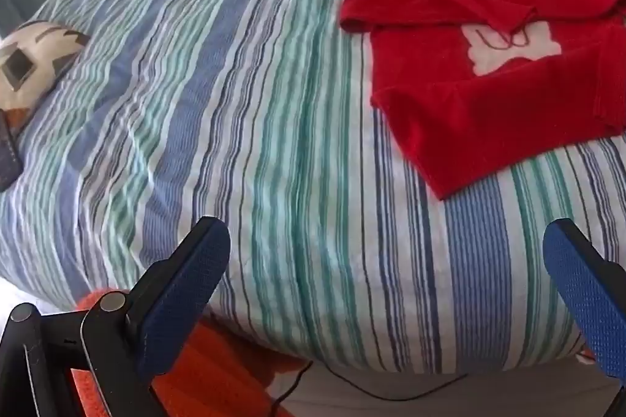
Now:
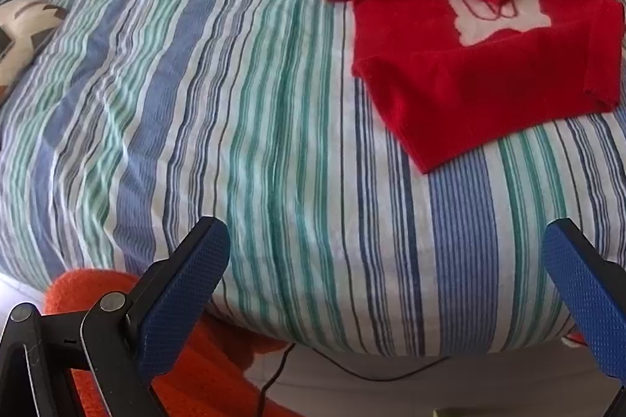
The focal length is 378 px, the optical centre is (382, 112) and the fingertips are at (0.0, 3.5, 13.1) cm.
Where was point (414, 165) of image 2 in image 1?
[431, 191]
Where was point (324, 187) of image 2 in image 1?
[346, 213]
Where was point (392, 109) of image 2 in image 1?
[409, 138]
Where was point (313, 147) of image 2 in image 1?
[334, 175]
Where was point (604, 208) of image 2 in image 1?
[613, 228]
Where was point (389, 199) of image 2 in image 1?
[408, 224]
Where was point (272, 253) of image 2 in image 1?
[295, 276]
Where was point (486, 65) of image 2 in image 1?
[499, 94]
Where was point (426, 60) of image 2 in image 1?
[441, 90]
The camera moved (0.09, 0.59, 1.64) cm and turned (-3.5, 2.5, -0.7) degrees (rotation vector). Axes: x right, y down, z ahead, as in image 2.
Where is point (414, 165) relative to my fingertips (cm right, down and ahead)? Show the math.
Match in image 1: (431, 191)
Lens distortion: small
Corrected for the turn = (431, 191) rotated by (3.5, -2.5, 0.7) degrees = (413, 167)
Shift in y = 167 − 165 = 2 px, too small to triangulate
Estimated depth ≈ 30.4 cm
Right of the camera = (x − centre x) × depth ÷ focal length = (414 − 382) × 30.4 ÷ 378 = 2.6 cm
Down from the camera = (y − centre y) × depth ÷ focal length = (165 − 112) × 30.4 ÷ 378 = 4.3 cm
From the fingertips = (right, down, depth) − fingertips = (2.6, 4.3, 30.4) − (0.0, 3.5, 13.1) = (2.6, 0.8, 17.3) cm
If I closed now, would that point be between the fingertips? no
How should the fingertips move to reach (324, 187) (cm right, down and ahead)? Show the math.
Match in image 1: (346, 213)
Lens distortion: small
Corrected for the turn = (346, 213) rotated by (3.5, -2.5, 0.7) degrees = (329, 189)
Shift in x = 329 − 324 = 5 px, too small to triangulate
Estimated depth ≈ 29.9 cm
Right of the camera = (x − centre x) × depth ÷ focal length = (324 − 382) × 29.9 ÷ 378 = -4.6 cm
Down from the camera = (y − centre y) × depth ÷ focal length = (187 − 112) × 29.9 ÷ 378 = 5.9 cm
From the fingertips = (right, down, depth) − fingertips = (-4.6, 5.9, 29.9) − (0.0, 3.5, 13.1) = (-4.6, 2.4, 16.8) cm
If I closed now, would that point be between the fingertips? no
